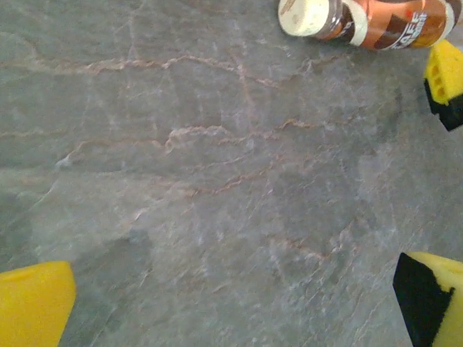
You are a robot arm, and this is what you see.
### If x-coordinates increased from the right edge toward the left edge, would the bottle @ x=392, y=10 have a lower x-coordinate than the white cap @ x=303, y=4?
Yes

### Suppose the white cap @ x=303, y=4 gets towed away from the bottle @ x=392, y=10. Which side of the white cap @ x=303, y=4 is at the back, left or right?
Right

